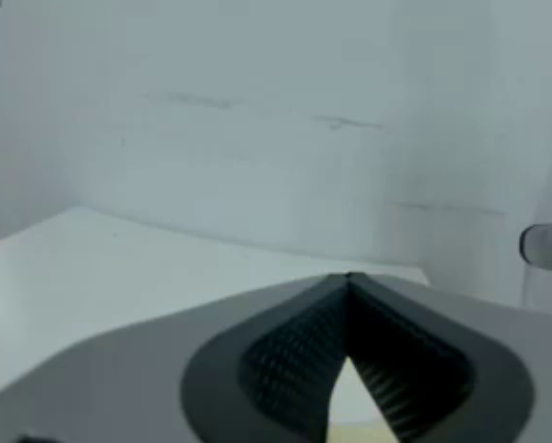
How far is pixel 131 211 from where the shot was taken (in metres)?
0.660

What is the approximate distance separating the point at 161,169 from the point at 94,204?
0.212 meters

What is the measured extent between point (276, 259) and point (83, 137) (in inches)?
20.55

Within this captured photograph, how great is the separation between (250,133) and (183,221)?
0.800 feet

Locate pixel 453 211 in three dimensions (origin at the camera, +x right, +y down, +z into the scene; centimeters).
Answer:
(37.5, -0.4, 55.0)

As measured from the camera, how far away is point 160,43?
0.523 meters

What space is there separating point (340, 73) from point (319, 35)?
3.45 inches

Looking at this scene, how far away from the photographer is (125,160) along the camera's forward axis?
0.622 metres

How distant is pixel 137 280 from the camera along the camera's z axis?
496 mm

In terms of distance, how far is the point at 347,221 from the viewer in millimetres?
587

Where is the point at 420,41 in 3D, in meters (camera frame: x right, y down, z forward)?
(0.276, -0.346, 0.437)

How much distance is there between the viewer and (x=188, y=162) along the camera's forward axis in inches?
23.52

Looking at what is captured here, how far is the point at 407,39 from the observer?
44.0 cm

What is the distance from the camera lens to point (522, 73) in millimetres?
418

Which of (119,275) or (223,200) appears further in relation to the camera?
(223,200)

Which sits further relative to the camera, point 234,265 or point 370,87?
point 234,265

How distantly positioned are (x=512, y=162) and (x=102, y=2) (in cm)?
100.9

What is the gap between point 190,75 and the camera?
0.536m

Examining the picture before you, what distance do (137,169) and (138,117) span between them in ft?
0.366

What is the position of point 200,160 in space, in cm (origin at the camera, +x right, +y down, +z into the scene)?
(-15.8, -12.1, 59.2)
